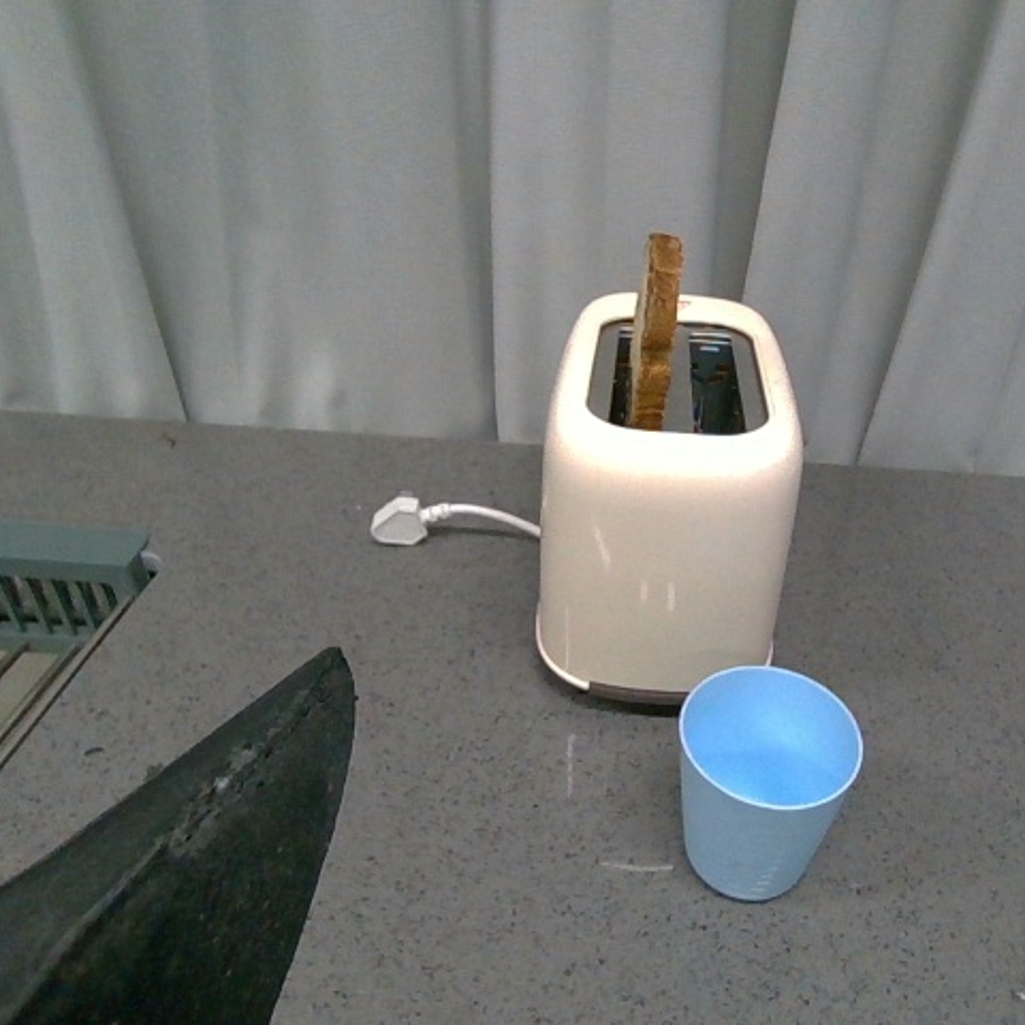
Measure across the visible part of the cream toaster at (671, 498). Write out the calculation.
Actual size ~ 12.4 cm
Edges: (544, 491), (795, 506)
Size in pixels = sqrt((795 - 544)**2 + (506 - 491)**2) = 251 px
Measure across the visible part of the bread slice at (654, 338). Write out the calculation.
Actual size ~ 9.5 cm
Edges: (645, 427), (665, 234)
Size in pixels = sqrt((665 - 645)**2 + (427 - 234)**2) = 194 px
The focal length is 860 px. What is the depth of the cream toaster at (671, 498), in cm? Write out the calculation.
Depth = focal length * actual size / size in pixels = 860 * 12.4 / 251 = 42.5 cm
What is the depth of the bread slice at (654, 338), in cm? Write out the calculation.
Depth = focal length * actual size / size in pixels = 860 * 9.5 / 194 = 42.1 cm
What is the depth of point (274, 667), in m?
0.492
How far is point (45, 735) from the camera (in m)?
0.443
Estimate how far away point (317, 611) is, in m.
0.534
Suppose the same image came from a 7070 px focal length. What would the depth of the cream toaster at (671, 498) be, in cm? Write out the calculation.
Depth = focal length * actual size / size in pixels = 7070 * 12.4 / 251 = 349.3 cm
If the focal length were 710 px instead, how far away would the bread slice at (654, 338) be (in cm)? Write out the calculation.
Depth = focal length * actual size / size in pixels = 710 * 9.5 / 194 = 34.8 cm
